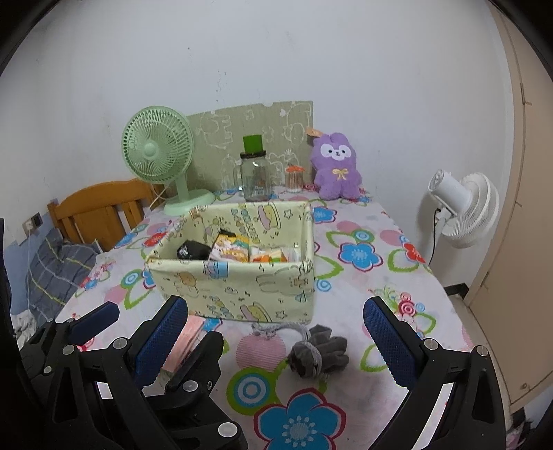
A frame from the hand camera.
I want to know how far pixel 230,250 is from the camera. Around 27.6 cm.
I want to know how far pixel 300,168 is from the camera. Around 57.7 cm.
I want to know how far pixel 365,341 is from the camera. Around 21.1 cm.
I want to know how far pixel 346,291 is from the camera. Around 28.4 cm.
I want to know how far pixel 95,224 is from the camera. Around 77.5 cm.
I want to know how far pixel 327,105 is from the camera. Around 55.9 cm.
